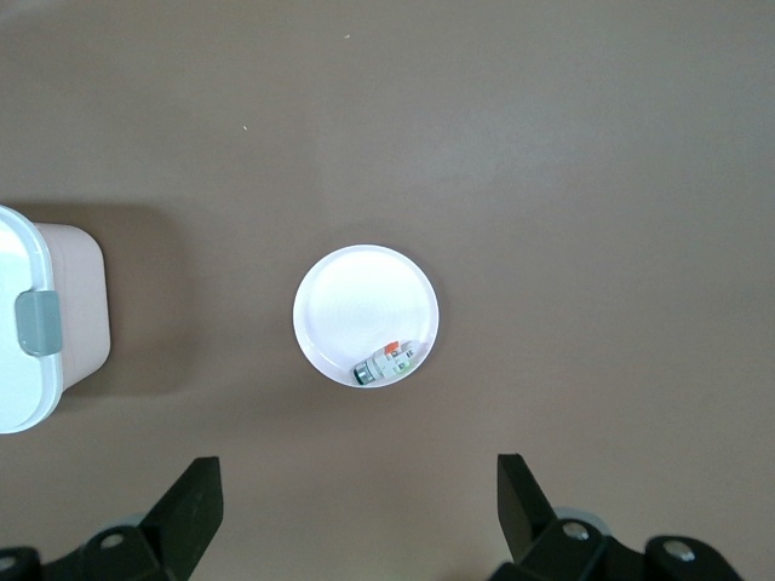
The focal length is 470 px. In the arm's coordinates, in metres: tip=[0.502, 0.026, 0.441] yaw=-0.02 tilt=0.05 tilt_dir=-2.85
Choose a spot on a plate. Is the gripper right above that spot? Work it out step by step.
Plate: pixel (365, 299)
Going straight down, the gripper lands at: (395, 293)
Error right in the picture ≈ -0.040 m
Error up in the picture ≈ -0.008 m
Picture right, in the arm's axes = (cos(yaw), sin(yaw)) = (cos(-0.02), sin(-0.02)) = (1.000, -0.020)
Picture up, in the arm's axes = (-sin(yaw), cos(yaw)) = (0.020, 1.000)
Move = error right × picture right + error up × picture up = -0.040 × (1.000, -0.020) + (-0.008) × (0.020, 1.000) = (-0.040, -0.007) m
Target = tip + move = (0.502, 0.026) + (-0.040, -0.007) = (0.462, 0.019) m
Distance to move = √((-0.040)² + (-0.007)²) = 0.041 m
Lined up (within 0.02 m)? 0.041 ≥ 0.02, so no
